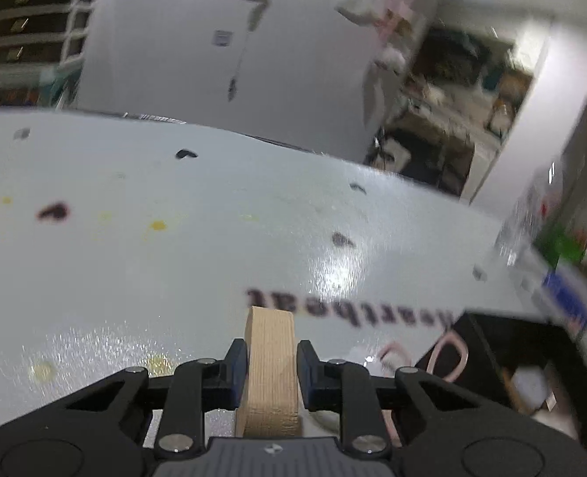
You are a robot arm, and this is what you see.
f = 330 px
| pixel x=194, y=16 camera depth | 86.6 cm |
| nearest to cam (pixel x=26, y=239|pixel x=404, y=260) | Pixel x=26, y=239 |
| direct distance pixel x=246, y=143–pixel x=26, y=239 | 35.1 cm |
